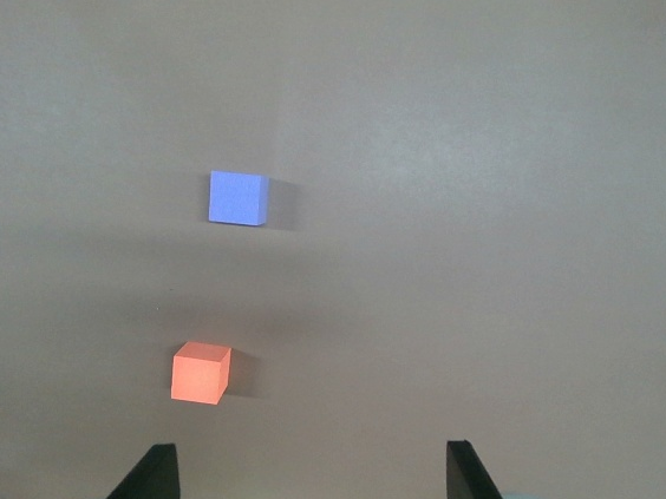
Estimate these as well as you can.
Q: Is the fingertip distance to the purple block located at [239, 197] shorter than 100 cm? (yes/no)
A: Yes.
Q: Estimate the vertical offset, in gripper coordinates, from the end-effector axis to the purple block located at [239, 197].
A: Up: 11.8 cm.
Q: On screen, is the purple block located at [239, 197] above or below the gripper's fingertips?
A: Above.
